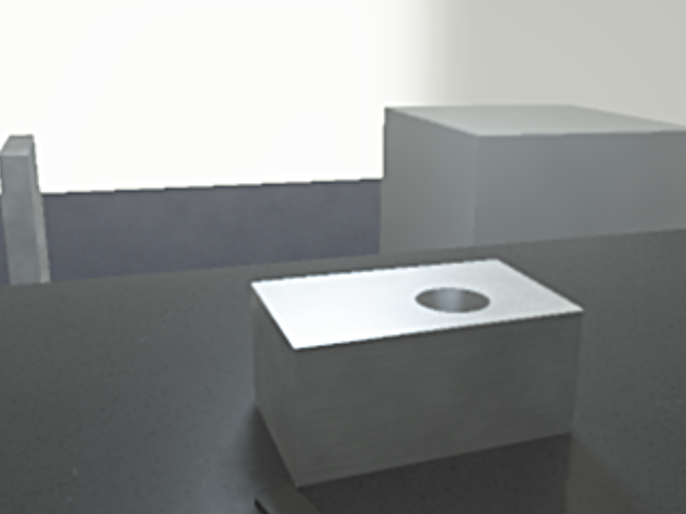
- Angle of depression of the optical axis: 17°
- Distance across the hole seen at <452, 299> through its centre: 4 cm
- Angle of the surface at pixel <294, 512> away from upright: 90°
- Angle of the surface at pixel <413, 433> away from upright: 0°
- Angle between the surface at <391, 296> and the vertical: 90°
